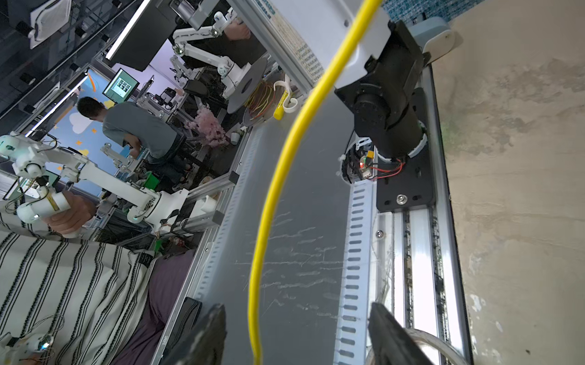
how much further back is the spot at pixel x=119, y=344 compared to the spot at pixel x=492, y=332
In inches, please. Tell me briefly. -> Depth-wise, the spot at pixel x=119, y=344 exceeds the spot at pixel x=492, y=332 by 18.1 inches.
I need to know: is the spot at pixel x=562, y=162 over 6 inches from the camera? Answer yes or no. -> yes
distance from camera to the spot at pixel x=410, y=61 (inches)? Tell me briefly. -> From where the picture was taken, the spot at pixel x=410, y=61 is about 9.3 inches away.
